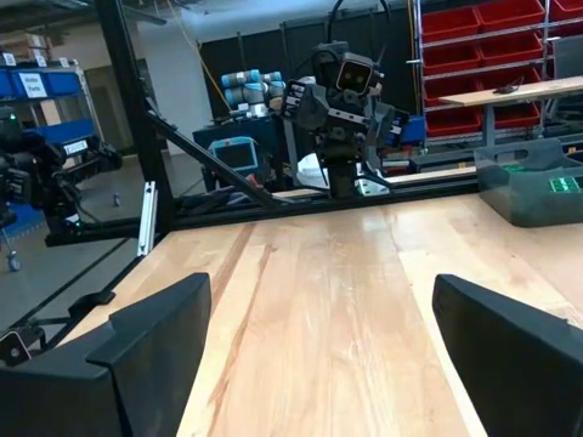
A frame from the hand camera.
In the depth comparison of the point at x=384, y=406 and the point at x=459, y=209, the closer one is the point at x=384, y=406.
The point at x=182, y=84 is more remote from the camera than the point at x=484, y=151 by 3139 mm.
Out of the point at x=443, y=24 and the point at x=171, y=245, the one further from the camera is the point at x=443, y=24.
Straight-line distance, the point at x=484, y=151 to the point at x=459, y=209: 136 mm.
